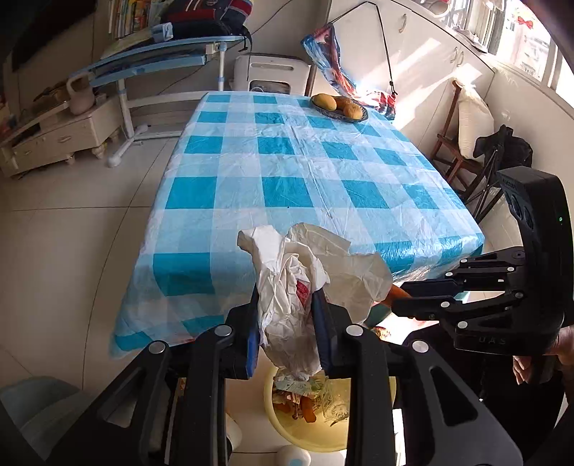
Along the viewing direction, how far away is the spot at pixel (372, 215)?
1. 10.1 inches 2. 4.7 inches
1
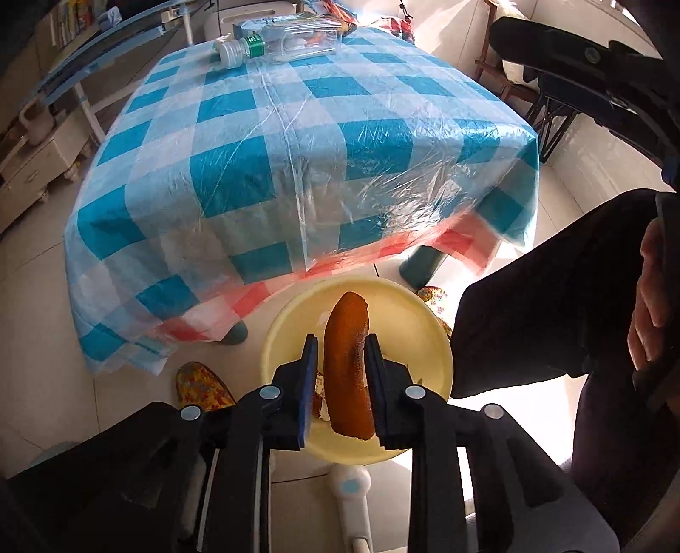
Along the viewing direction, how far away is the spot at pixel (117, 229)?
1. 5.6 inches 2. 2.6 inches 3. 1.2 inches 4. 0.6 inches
1
